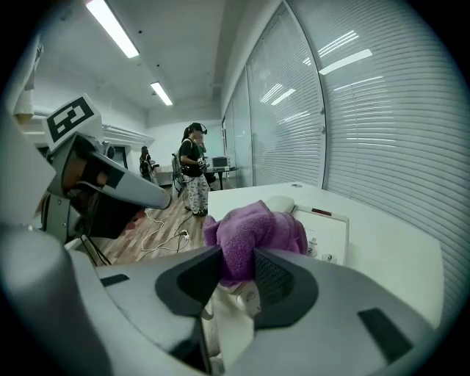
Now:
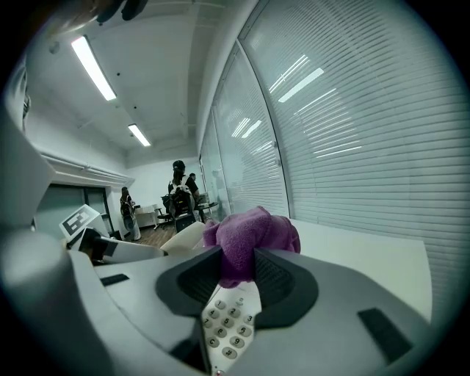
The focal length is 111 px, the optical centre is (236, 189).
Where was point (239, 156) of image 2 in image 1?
[273, 119]
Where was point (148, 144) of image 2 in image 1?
[170, 103]
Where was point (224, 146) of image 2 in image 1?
[256, 108]
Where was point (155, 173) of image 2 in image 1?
[176, 133]
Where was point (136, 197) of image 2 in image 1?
[156, 156]
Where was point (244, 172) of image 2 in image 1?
[277, 137]
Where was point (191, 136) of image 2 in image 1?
[215, 98]
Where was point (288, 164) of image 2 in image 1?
[332, 135]
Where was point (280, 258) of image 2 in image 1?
on the gripper
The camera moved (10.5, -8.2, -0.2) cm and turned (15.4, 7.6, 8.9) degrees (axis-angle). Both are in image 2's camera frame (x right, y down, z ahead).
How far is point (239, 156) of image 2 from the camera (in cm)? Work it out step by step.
Same point in image 1: (273, 119)
Lens distortion: too large to triangulate
Depth by eye ≈ 107.7 cm
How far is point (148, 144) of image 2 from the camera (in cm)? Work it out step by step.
Same point in image 1: (170, 103)
Lens distortion: too large to triangulate
Depth by eye ≈ 293.0 cm
